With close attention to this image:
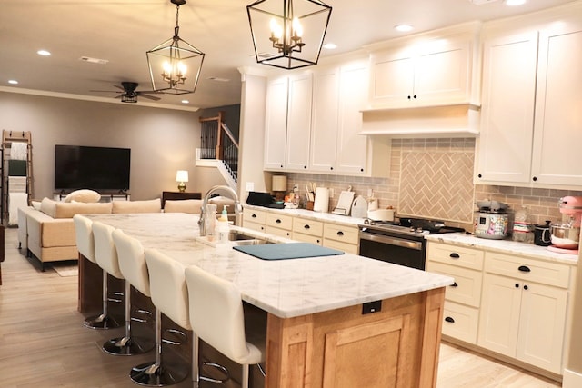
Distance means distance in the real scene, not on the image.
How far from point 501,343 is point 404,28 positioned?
2820 mm

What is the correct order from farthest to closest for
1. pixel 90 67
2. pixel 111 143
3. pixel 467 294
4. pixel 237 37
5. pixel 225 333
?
1. pixel 111 143
2. pixel 90 67
3. pixel 237 37
4. pixel 467 294
5. pixel 225 333

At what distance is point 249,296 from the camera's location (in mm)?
1987

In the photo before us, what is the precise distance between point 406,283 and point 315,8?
2597mm

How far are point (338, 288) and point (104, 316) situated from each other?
2.78 meters

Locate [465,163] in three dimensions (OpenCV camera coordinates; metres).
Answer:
(1.66, -0.29, 4.52)

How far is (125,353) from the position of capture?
354cm

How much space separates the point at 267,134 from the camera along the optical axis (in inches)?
256

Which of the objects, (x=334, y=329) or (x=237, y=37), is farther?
(x=237, y=37)

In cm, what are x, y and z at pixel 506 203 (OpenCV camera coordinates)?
(190, 9, 419)

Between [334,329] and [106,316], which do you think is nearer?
[334,329]

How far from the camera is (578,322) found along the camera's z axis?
3197 mm

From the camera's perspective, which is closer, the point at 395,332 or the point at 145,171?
the point at 395,332

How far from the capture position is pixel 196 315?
2.25 meters

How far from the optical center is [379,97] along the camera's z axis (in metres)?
4.82

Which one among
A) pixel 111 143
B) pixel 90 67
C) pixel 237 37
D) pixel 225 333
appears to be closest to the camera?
pixel 225 333

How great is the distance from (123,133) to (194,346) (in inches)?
362

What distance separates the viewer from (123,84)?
7992 millimetres

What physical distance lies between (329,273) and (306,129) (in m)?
3.69

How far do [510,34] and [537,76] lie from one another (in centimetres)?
46

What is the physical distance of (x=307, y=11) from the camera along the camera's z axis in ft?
13.3

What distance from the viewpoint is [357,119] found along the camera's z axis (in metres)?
5.27

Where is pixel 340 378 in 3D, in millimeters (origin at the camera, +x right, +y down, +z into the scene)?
(225, 837, 2148)
